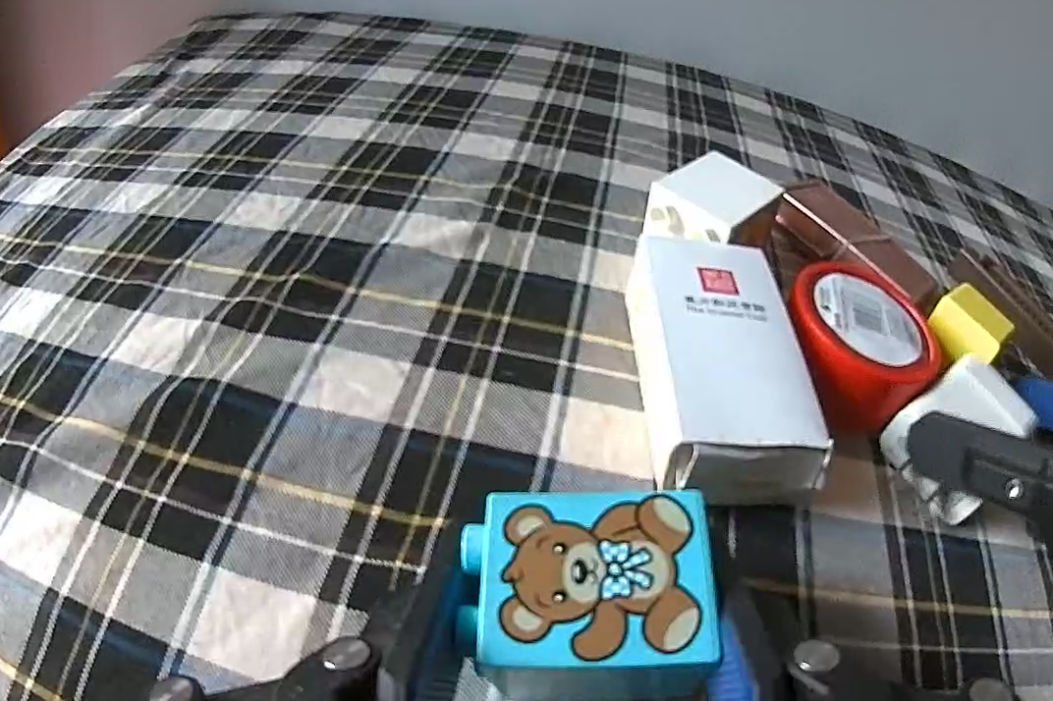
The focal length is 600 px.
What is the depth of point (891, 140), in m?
0.37
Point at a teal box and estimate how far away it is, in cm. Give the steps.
Location: (595, 595)
Edge pixels: (474, 597), (715, 595)
Apparent size = √((715 − 474)² + (597 − 595)²) = 241 px
True size ≈ 4.1 cm
Depth = focal length × true size / apparent size = 600 × 4.1 / 241 = 10.2 cm
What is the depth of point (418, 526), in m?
0.13
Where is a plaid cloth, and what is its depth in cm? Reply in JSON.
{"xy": [196, 378], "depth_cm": 14.0}
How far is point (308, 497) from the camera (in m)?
0.13
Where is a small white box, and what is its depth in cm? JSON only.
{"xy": [737, 426], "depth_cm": 13.0}
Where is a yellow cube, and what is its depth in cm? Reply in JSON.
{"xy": [967, 325], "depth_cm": 18.1}
